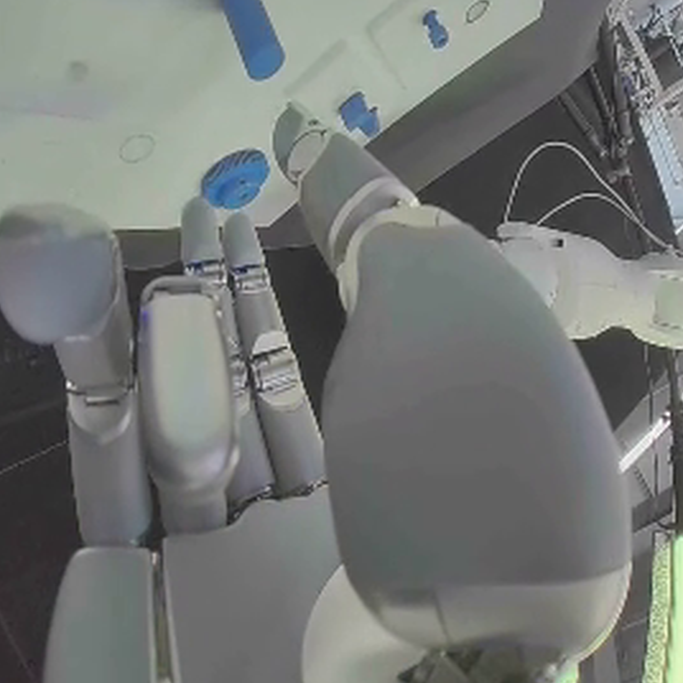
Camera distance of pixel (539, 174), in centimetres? approximately 62.7 centimetres
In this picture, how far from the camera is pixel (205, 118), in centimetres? approximately 19.5 centimetres
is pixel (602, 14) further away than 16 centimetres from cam yes
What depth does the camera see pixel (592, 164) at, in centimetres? approximately 58.6 centimetres
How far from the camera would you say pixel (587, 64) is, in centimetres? approximately 47.2 centimetres
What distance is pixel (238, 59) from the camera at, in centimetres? approximately 16.4 centimetres
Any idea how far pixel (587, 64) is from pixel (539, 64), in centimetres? approximately 24.9 centimetres
